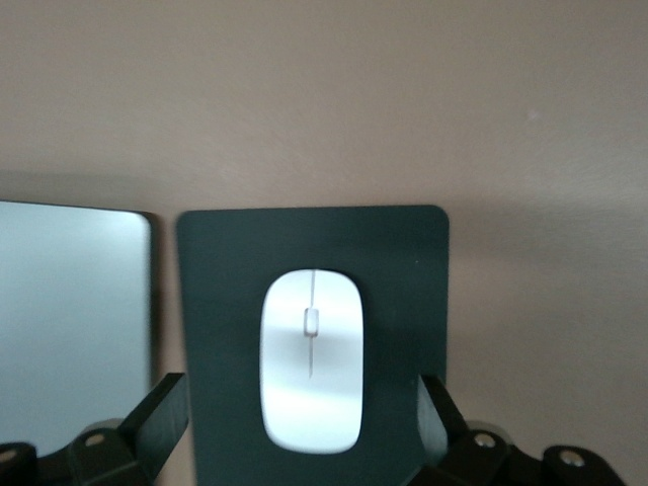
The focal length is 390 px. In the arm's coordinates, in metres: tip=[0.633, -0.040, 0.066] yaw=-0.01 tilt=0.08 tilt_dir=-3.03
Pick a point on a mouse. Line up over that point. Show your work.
Mouse: pixel (311, 359)
Spot straight below the gripper: (317, 345)
Offset right in the image ~ -0.004 m
Offset up in the image ~ -0.009 m
Image right, in the arm's axes = (cos(yaw), sin(yaw)) = (cos(-0.01), sin(-0.01)) = (1.000, -0.010)
Image up, in the arm's axes = (-sin(yaw), cos(yaw)) = (0.010, 1.000)
Move = offset right * image right + offset up * image up = -0.004 * (1.000, -0.010) + (-0.009) * (0.010, 1.000) = (-0.004, -0.009) m
Goal = tip + move = (0.633, -0.040) + (-0.004, -0.009) = (0.629, -0.049) m
Distance to move = sqrt((-0.004)**2 + (-0.009)**2) = 0.010 m
Lined up already (within 0.02 m)? 0.010 < 0.02, so yes
